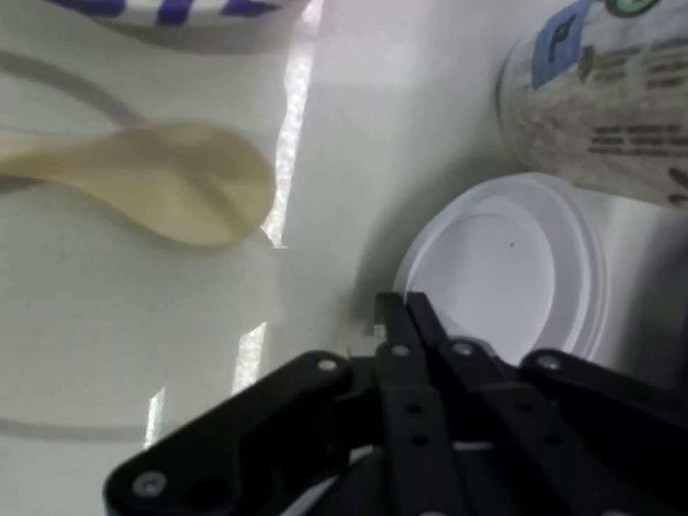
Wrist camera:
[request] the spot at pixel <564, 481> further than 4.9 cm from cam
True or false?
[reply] true
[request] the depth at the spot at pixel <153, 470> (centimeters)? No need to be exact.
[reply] roughly 9 cm
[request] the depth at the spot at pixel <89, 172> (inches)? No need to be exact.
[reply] roughly 6 in
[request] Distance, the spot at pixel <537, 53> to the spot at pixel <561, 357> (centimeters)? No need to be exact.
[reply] roughly 10 cm
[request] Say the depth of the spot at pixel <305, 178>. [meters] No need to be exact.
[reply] roughly 0.17 m
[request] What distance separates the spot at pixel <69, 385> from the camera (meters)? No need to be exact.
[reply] roughly 0.16 m
